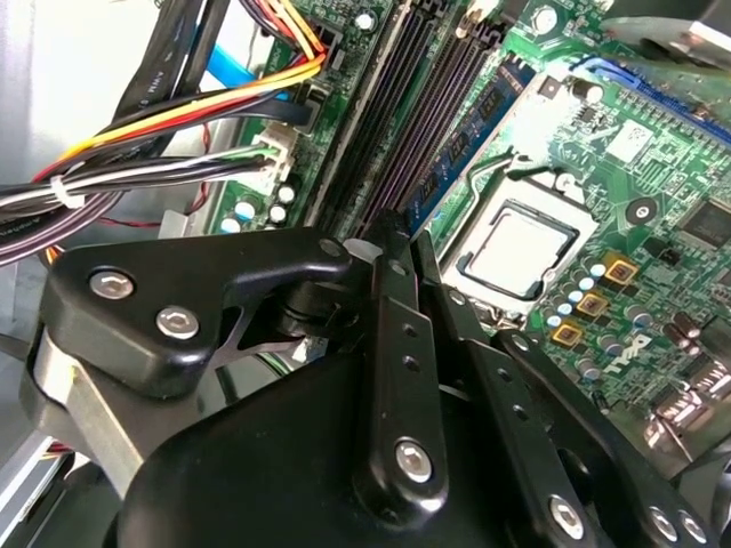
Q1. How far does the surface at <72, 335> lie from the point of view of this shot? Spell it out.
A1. seven centimetres

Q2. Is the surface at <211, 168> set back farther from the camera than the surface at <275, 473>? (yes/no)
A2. yes

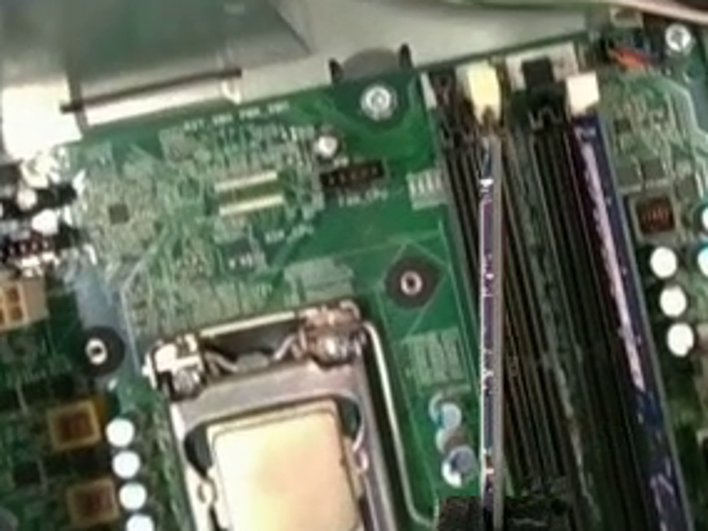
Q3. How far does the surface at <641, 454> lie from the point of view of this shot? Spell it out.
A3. twenty-three centimetres

